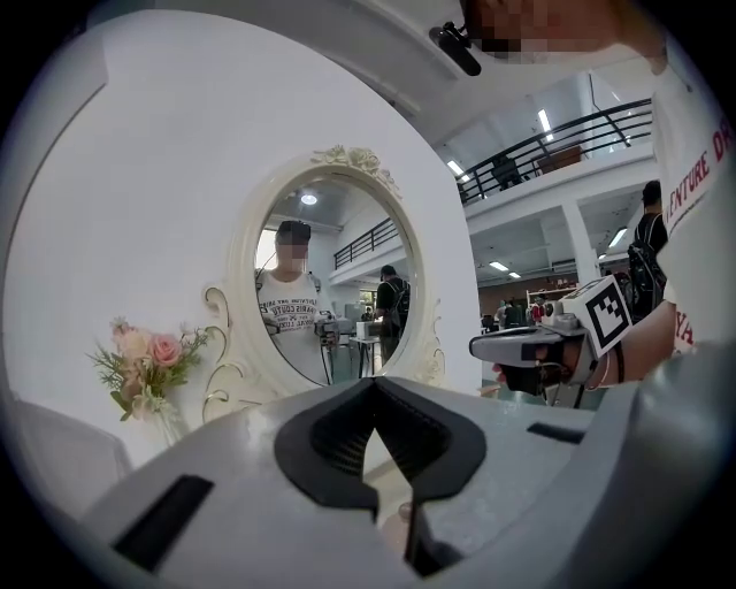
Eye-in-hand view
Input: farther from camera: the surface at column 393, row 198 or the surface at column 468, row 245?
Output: The surface at column 468, row 245
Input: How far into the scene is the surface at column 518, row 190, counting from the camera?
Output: 199.4 centimetres
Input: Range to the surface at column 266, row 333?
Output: 28.5 centimetres
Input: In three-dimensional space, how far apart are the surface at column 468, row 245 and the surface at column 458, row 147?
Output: 514.2 centimetres
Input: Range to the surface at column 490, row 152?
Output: 346.6 centimetres
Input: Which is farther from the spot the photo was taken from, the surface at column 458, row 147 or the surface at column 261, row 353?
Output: The surface at column 458, row 147
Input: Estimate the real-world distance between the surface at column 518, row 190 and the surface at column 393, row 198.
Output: 299.2 centimetres
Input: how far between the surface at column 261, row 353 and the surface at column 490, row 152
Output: 626.5 centimetres
